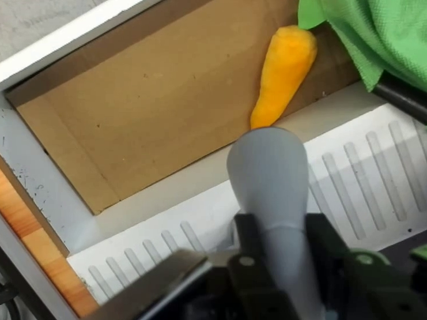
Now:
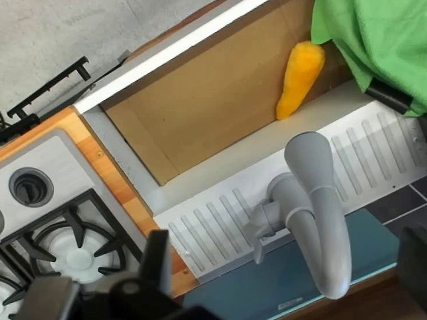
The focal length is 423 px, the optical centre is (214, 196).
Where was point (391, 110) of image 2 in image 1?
[409, 119]
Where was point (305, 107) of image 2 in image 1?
[290, 117]
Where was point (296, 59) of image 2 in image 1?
[277, 49]
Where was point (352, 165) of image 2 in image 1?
[351, 196]
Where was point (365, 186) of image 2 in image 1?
[368, 228]
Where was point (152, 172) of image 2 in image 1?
[82, 195]
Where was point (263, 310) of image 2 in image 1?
out of view
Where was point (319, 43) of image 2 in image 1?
[309, 27]
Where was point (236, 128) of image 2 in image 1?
[197, 142]
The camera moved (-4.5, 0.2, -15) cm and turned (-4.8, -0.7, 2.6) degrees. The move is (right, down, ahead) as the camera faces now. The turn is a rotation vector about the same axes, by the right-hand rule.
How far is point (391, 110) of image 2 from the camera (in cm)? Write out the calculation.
In image 1: (409, 119)
Lens distortion: small
Without the rotation = (409, 119) rotated by (4.8, 0.7, -2.6) degrees = (415, 72)
Shift in y = 72 - 110 = -38 px
Pixels from centre = 72 - 196 = -124 px
Depth = (focal length * move down - pixels from centre * move ahead) / shift = (423 * 0.2 - (-124) * (-15)) / (-38) = (84.6 - 1860) / (-38) = -1775.4 / (-38) = 46.7 cm
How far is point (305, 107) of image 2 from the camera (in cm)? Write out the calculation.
In image 1: (290, 117)
Lens distortion: small
Without the rotation = (290, 117) rotated by (4.8, 0.7, -2.6) degrees = (292, 76)
Shift in y = 76 - 107 = -31 px
Pixels from centre = 76 - 196 = -120 px
Depth = (focal length * move down - pixels from centre * move ahead) / shift = (423 * 0.2 - (-120) * (-15)) / (-31) = (84.6 - 1800) / (-31) = -1715.4 / (-31) = 55.3 cm
